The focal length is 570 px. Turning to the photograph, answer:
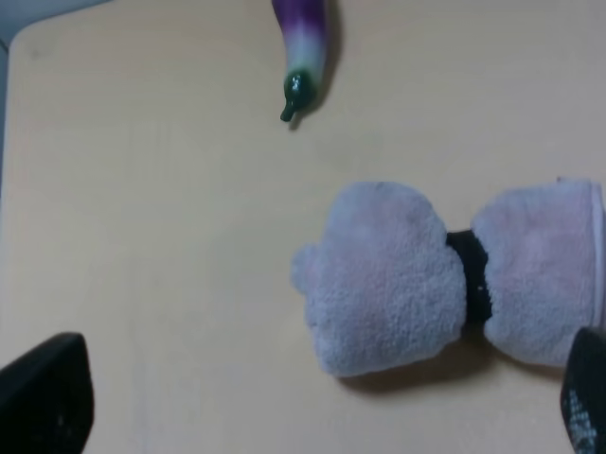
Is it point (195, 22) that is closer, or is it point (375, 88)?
point (375, 88)

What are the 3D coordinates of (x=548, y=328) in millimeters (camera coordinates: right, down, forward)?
(126, 54, 298)

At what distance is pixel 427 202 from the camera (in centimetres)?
32.9

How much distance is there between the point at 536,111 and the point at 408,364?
0.228m

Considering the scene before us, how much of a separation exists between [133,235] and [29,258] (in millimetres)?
81

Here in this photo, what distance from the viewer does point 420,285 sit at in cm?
29.9

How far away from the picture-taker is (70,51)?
562mm

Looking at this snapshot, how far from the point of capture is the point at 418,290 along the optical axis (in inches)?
11.75

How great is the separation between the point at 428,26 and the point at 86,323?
1.230 ft

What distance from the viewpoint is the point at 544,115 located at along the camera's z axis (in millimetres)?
446

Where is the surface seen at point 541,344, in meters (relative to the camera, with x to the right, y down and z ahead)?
(0.125, 0.063, 0.304)

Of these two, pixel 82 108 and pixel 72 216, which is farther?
pixel 82 108

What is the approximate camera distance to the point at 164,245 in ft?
1.415

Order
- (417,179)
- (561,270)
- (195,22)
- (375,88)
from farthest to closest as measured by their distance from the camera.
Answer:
1. (195,22)
2. (375,88)
3. (417,179)
4. (561,270)

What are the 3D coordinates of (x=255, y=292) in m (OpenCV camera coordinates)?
(-0.033, 0.048, 0.400)

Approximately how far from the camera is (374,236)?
1.018 ft

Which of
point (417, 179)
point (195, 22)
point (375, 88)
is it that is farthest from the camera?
point (195, 22)

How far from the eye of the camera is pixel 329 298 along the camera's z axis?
0.304 meters

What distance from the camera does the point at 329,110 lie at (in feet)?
1.571

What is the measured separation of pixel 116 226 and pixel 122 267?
1.47 inches

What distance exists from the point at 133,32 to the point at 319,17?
0.197 meters

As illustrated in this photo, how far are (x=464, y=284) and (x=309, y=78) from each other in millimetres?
237

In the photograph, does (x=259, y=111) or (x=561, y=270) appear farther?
(x=259, y=111)
